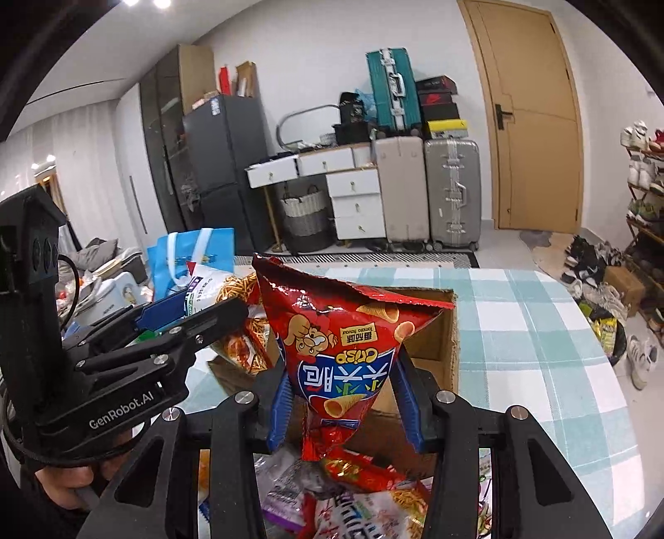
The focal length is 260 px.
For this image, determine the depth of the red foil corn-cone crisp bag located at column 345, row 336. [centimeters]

The camera is 9.3 cm from the red foil corn-cone crisp bag located at column 345, row 336.

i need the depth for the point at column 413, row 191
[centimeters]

It's about 155.3 cm away.

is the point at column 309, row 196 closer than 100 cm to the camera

no

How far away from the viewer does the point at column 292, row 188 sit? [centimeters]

Estimated at 229.9 cm.

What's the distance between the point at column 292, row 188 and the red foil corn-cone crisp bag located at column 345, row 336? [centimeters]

That's roughly 246.0 cm.

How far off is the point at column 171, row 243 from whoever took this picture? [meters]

0.531 m.

